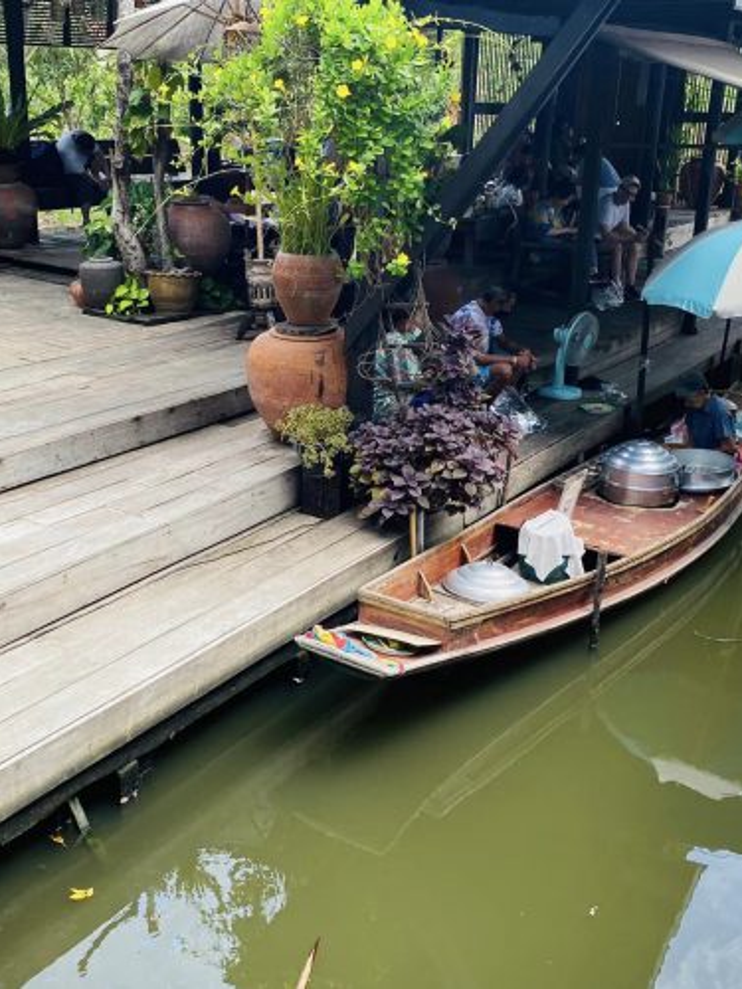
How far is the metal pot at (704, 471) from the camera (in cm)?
682.4
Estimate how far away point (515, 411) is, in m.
6.902
